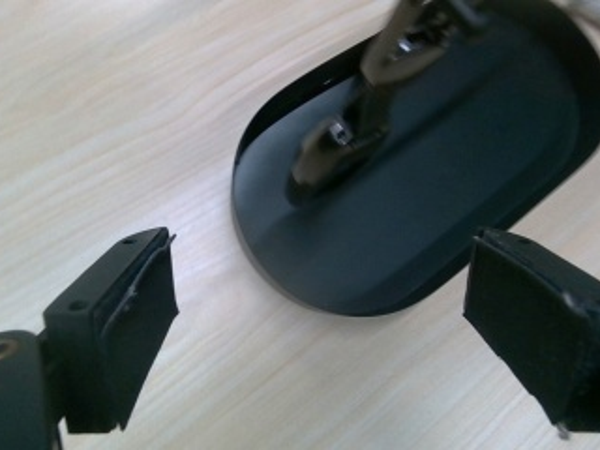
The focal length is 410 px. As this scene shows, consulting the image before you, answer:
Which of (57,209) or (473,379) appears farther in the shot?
(473,379)

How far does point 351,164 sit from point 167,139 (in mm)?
121

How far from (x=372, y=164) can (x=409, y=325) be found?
10.9 cm

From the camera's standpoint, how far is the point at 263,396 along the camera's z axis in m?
0.24

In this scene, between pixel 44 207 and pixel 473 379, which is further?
pixel 473 379

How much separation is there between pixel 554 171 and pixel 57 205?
1.120ft

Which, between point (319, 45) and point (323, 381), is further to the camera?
point (319, 45)

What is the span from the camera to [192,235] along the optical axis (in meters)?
0.25

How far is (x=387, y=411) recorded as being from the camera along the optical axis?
0.25 meters

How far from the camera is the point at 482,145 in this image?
0.986ft

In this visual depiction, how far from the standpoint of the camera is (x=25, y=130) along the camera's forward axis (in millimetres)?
242

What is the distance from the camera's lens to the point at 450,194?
0.944 ft

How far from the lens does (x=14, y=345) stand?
61 mm

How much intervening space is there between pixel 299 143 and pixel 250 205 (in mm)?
54

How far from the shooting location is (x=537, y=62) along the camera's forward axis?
1.069 ft

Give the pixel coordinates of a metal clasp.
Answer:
(353,120)

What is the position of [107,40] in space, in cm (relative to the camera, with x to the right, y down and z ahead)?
(-12.8, -12.3, 26.3)

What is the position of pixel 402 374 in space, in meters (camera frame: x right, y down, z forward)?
(0.063, 0.093, 0.256)
